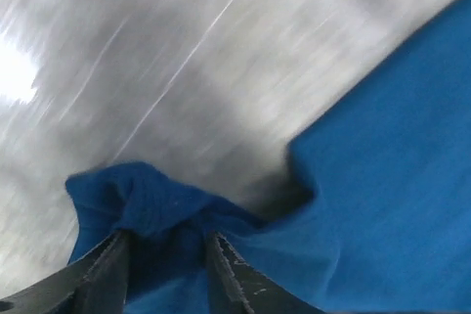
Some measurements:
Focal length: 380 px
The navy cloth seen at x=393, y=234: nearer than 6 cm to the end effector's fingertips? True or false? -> false
